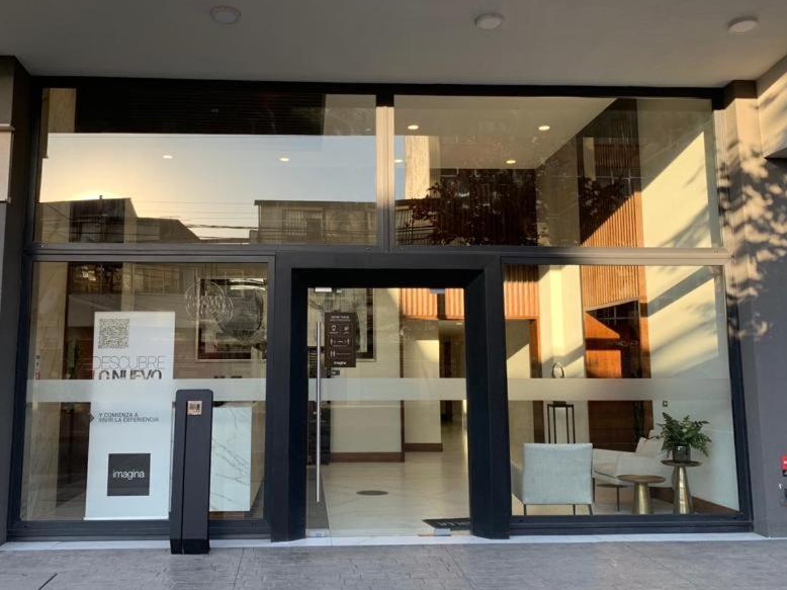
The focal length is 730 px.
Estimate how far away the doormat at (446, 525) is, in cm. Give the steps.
Edges: (422, 521), (470, 520)
Actual size: about 40.7 cm
Apparent size = sqrt((470 - 422)^2 + (521 - 520)^2) = 48 px
Distance from the camera = focal length * actual size / apparent size = 730 * 40.7 / 48 = 619.0 cm
